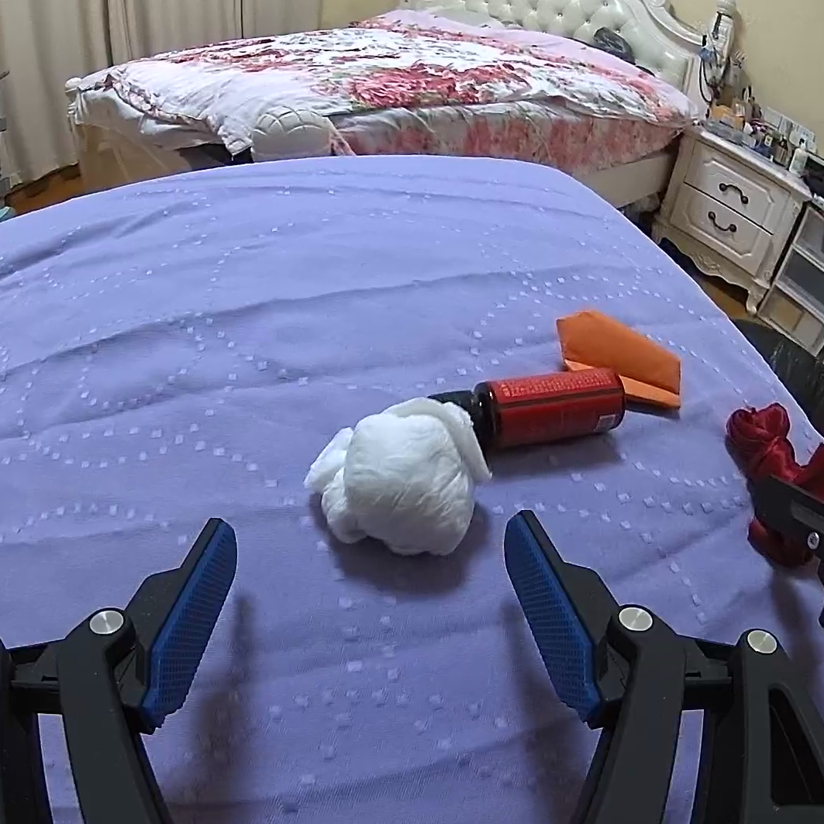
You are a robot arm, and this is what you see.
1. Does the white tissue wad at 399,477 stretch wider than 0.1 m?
No
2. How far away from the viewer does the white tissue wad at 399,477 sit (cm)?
About 11.6 cm.
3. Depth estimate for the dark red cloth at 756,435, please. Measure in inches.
Looks like 5.7 in.
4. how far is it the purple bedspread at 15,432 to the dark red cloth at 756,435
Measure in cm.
Around 30.3 cm.
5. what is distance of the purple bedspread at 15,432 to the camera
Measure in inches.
Around 6.2 in.
